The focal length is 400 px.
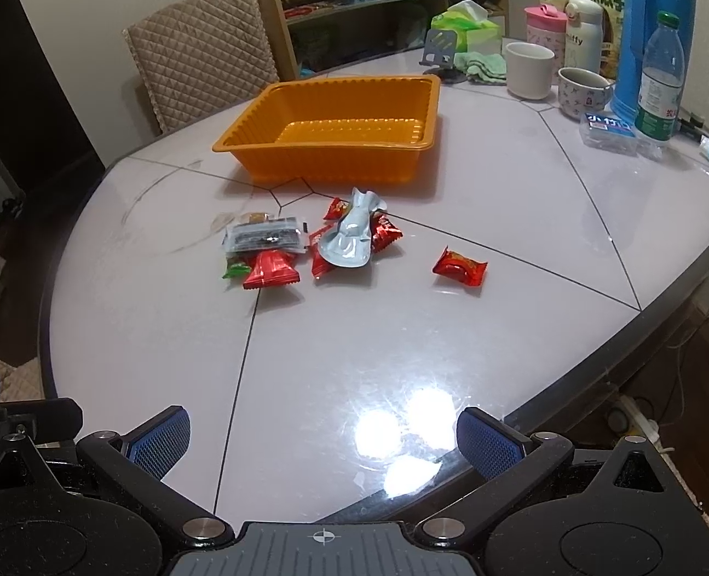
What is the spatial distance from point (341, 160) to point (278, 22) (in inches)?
34.04

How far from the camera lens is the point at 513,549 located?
1.91 inches

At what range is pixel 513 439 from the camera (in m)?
0.098

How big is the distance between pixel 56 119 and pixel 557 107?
9.932 feet

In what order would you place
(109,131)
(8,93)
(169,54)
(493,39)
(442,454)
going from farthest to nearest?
1. (8,93)
2. (109,131)
3. (169,54)
4. (493,39)
5. (442,454)

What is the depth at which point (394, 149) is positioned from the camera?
42.0 centimetres

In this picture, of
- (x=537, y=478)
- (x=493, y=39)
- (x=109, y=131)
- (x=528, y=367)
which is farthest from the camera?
(x=109, y=131)

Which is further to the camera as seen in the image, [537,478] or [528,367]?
[528,367]

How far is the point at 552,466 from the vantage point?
7.3 cm

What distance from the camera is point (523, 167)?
0.483 metres

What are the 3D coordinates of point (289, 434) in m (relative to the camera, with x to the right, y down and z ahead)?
(-0.050, 0.115, 0.305)

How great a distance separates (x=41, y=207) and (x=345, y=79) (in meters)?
2.696

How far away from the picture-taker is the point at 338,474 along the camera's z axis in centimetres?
28.0

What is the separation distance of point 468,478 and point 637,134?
0.533 m

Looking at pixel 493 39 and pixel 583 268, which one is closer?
pixel 583 268

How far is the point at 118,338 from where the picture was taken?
391 mm

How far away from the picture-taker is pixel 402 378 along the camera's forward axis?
32.4 cm

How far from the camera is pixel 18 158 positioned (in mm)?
2185

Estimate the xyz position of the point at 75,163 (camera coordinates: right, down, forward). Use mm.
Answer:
(-2055, -975, 2441)

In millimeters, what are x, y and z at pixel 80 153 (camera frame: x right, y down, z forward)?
(-1995, -1041, 2415)

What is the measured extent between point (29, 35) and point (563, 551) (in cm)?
317.6

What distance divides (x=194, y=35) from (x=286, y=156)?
0.944 metres

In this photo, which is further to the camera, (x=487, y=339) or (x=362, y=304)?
(x=362, y=304)
